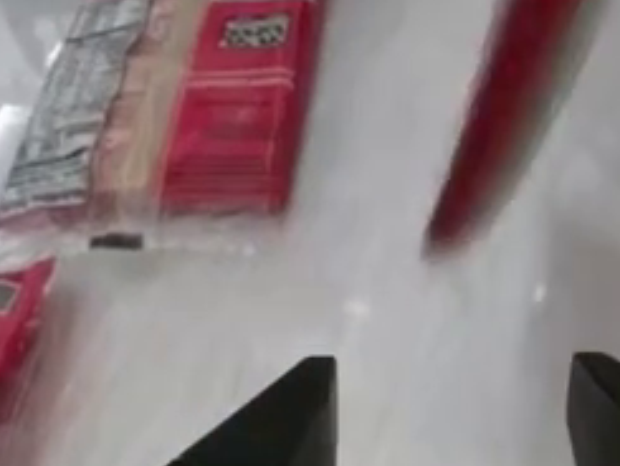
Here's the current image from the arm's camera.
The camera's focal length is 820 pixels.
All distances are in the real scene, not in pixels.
- pixel 84,315 to pixel 439,350 dist: 10.7 cm
- far object pixel 439,350 vs pixel 84,315: Pixel 84,315
- distance from camera to pixel 580,221: 21.2 cm
- more distant: pixel 67,391 or pixel 514,436: Pixel 67,391
